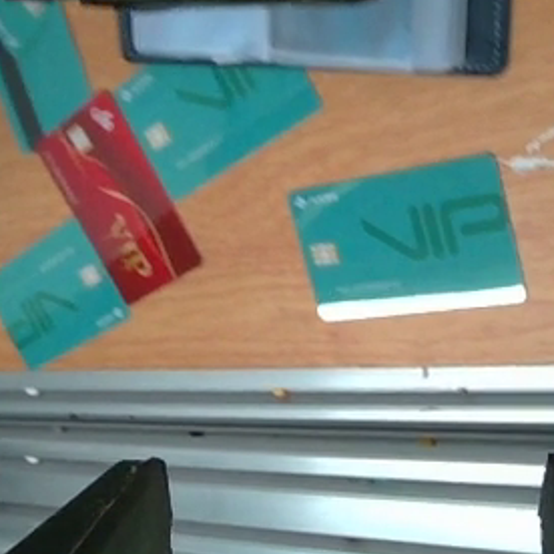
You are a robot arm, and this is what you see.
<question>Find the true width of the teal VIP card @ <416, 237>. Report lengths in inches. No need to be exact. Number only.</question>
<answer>2</answer>
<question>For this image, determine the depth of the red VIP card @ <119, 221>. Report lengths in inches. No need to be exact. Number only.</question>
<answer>14</answer>
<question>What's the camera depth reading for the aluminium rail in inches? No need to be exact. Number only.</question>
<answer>13</answer>
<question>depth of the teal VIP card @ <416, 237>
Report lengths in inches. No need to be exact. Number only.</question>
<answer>11</answer>
